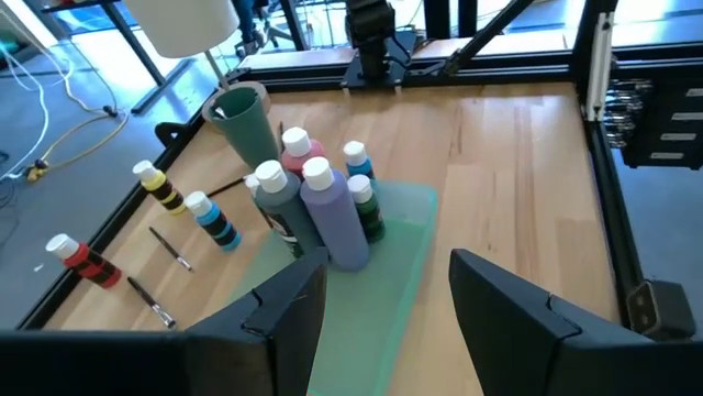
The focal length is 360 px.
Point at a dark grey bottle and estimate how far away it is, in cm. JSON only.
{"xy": [277, 197], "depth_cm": 36.4}
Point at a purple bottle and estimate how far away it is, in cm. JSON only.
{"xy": [325, 196], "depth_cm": 35.4}
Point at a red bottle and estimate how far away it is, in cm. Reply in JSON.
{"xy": [79, 257], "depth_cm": 47.3}
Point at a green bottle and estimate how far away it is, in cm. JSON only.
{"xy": [359, 182], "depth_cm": 40.9}
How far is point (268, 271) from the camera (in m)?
0.481
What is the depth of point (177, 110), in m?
2.621
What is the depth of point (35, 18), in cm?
390.3
